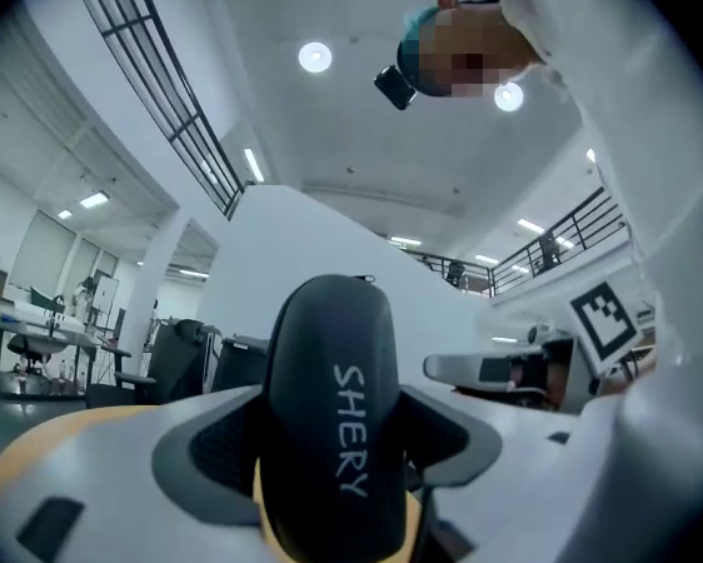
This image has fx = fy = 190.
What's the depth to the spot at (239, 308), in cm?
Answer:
The depth is 215.2 cm.
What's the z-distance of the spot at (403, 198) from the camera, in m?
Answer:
Roughly 5.868 m.
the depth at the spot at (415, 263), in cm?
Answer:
262.8 cm or so.
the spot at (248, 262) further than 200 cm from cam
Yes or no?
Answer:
yes
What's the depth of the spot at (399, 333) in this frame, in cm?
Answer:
Depth: 224.9 cm.
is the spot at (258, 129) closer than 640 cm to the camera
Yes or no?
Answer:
yes
